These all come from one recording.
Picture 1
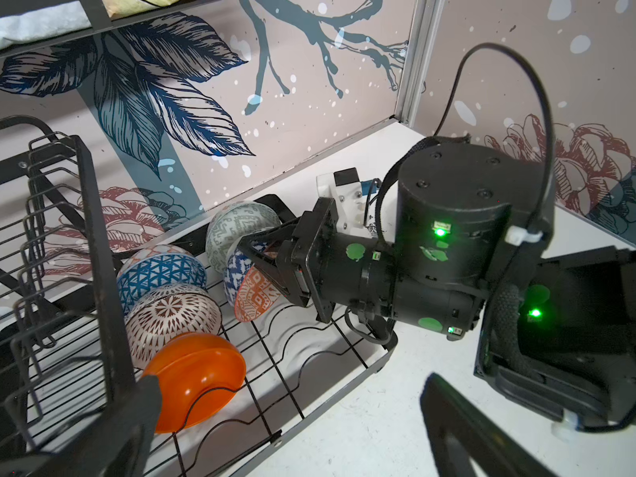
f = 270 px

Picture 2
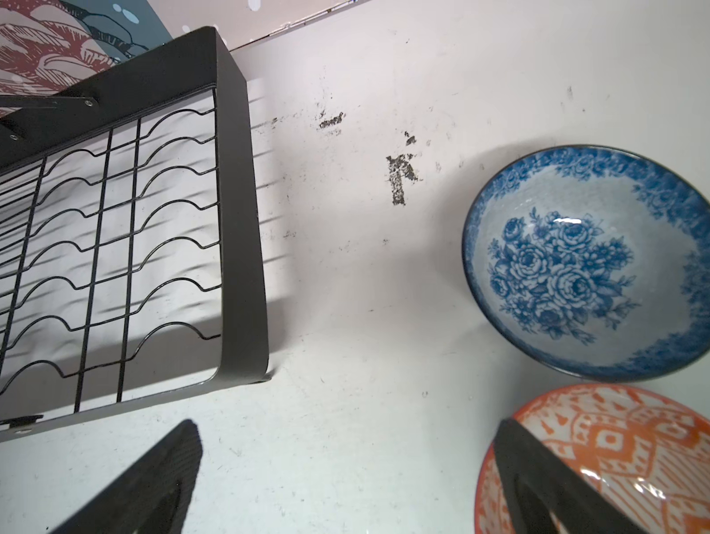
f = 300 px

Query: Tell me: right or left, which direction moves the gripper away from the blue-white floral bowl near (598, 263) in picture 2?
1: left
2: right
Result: 1: left
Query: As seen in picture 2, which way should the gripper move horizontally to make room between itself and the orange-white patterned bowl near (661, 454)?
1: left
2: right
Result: 1: left
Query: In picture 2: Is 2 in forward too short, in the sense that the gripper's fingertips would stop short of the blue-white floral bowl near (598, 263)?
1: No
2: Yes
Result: 2: Yes
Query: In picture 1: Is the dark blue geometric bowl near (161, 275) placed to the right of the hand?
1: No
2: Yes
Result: 1: No
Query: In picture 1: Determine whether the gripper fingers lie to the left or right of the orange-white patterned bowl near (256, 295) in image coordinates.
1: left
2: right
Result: 2: right
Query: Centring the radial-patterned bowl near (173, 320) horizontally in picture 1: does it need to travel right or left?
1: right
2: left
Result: 1: right
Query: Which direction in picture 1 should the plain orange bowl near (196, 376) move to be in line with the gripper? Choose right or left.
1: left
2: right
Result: 2: right
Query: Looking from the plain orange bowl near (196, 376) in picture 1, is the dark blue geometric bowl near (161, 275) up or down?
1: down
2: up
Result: 2: up
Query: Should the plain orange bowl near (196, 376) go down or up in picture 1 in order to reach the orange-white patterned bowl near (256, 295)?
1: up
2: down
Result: 1: up
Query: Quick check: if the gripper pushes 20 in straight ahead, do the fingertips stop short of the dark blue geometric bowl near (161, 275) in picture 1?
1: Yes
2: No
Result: 2: No
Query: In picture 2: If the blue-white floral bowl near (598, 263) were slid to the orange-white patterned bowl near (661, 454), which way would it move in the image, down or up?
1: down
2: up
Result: 1: down
